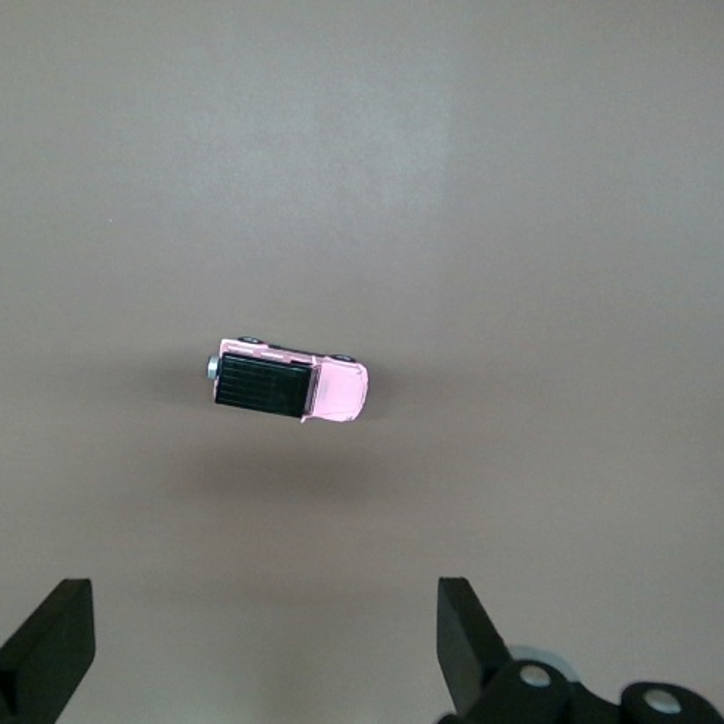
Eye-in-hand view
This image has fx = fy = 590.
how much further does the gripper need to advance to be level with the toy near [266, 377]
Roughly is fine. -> 30 cm
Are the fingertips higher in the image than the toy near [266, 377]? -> no
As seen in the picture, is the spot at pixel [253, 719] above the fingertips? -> no
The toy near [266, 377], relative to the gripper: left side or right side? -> left
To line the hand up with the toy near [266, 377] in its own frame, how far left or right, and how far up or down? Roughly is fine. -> 2 cm to the left / 3 cm up
